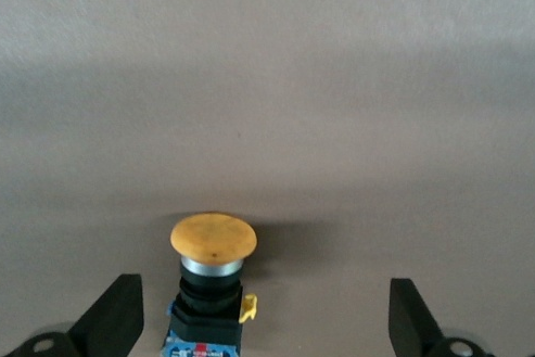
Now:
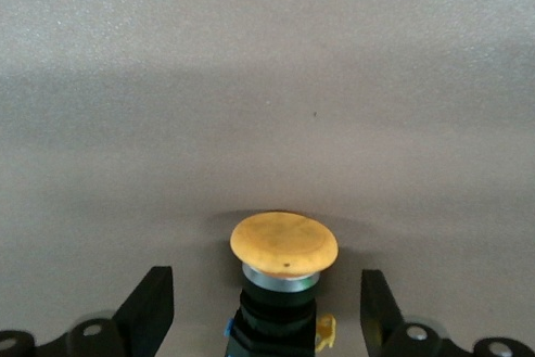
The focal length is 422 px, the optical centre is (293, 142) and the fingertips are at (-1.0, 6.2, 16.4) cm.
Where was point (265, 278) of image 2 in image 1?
[198, 266]
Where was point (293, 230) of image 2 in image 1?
[221, 228]
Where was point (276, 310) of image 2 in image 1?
[208, 291]
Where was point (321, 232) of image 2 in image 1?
[243, 229]
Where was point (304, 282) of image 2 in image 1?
[230, 268]
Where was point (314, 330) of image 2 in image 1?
[239, 305]
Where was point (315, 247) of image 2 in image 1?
[237, 241]
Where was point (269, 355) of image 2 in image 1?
[203, 327]
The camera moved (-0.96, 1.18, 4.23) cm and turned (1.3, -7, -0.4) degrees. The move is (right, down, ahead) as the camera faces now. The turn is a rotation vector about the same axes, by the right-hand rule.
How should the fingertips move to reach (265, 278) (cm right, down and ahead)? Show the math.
Match in image 1: (198, 266)
Lens distortion: small
Corrected for the turn = (198, 266) rotated by (-1.3, 7, 0.4) degrees = (250, 273)
Shift in x = 250 − 265 = -15 px
Pixels from centre = 250 − 293 = -43 px
Depth = (focal length × move right − pixels from centre × move ahead) / shift = (422 × (-0.96) − (-43) × 4.23) / (-15) = (-405.12 − (-181.89)) / (-15) = -223.23 / (-15) = 14.9 cm
Right of the camera = (x − centre x) × depth / focal length = (265 − 293) × 14.9 / 422 = -1.0 cm
Down from the camera = (y − centre y) × depth / focal length = (278 − 142) × 14.9 / 422 = 4.8 cm
Offset = (right, down, depth) − fingertips = (-1.0, 4.8, 14.9) − (-1.0, 6.2, 16.4) = (0.0, -1.4, -1.5) cm
Would closing now pinch that exact spot? maybe
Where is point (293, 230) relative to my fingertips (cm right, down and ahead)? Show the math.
Match in image 1: (221, 228)
Lens distortion: small
Corrected for the turn = (221, 228) rotated by (-1.3, 7, 0.4) degrees = (272, 236)
Shift in x = 272 − 293 = -21 px
Pixels from centre = 272 − 293 = -21 px
Depth = (focal length × move right − pixels from centre × move ahead) / shift = (422 × (-0.96) − (-21) × 4.23) / (-21) = (-405.12 − (-88.83)) / (-21) = -316.29 / (-21) = 15.1 cm
Right of the camera = (x − centre x) × depth / focal length = (293 − 293) × 15.1 / 422 = 0.0 cm
Down from the camera = (y − centre y) × depth / focal length = (230 − 142) × 15.1 / 422 = 3.1 cm
Offset = (right, down, depth) − fingertips = (0.0, 3.1, 15.1) − (-1.0, 6.2, 16.4) = (1.0, -3.1, -1.3) cm
Would closing now pinch that exact spot? no
